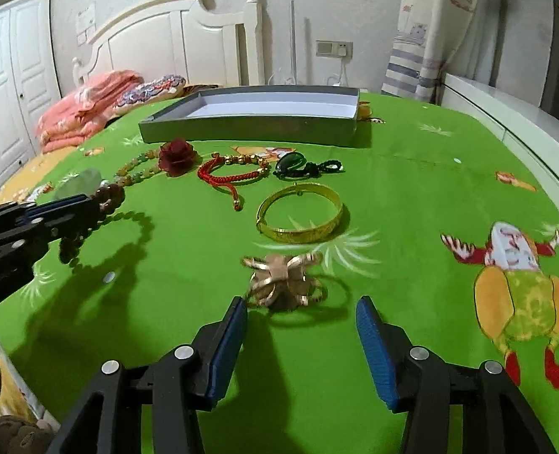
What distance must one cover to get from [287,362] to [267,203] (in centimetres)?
11.7

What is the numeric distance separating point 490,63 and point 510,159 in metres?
0.564

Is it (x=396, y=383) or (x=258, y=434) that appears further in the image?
(x=258, y=434)

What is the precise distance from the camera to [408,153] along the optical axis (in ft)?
0.808

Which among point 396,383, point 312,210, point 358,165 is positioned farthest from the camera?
point 358,165

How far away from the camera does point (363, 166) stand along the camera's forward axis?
0.742 ft

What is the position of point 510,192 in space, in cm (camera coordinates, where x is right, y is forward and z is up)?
(23.9, 18.8, 4.1)

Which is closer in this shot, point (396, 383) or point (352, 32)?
point (396, 383)

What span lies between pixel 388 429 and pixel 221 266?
126 mm

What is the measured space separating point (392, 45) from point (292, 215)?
4.022 feet

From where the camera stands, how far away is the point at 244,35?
102.3 centimetres

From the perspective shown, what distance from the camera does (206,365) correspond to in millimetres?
69

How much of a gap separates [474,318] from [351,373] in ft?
0.255

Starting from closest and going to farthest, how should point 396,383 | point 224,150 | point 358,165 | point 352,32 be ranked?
point 396,383
point 358,165
point 224,150
point 352,32

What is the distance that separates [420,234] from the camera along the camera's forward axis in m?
0.158

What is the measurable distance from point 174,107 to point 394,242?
1.303 ft

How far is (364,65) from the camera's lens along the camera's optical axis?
1.023 meters

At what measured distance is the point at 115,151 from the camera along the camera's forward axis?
0.333 meters

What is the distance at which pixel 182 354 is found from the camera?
70 mm

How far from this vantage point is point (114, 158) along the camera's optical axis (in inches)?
12.25

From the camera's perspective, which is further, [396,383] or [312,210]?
[312,210]

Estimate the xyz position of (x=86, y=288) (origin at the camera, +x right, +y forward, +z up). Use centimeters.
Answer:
(-14.3, 14.7, -4.2)

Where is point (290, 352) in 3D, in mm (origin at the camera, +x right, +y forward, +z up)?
(4, 111, -58)
